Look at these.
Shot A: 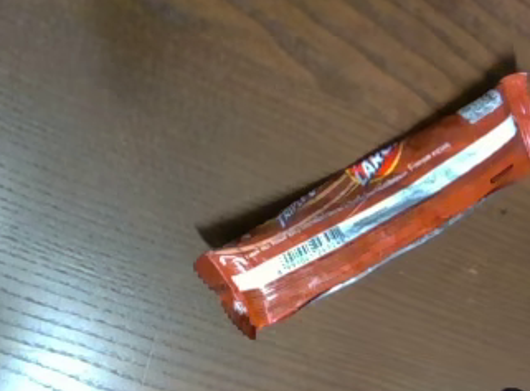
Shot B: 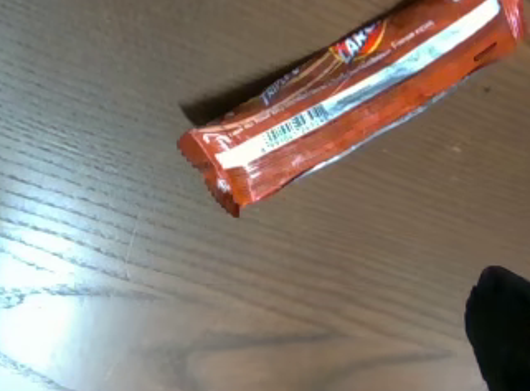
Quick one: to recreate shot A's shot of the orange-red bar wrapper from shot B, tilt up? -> yes
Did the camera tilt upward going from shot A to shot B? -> no
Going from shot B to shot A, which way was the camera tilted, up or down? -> up
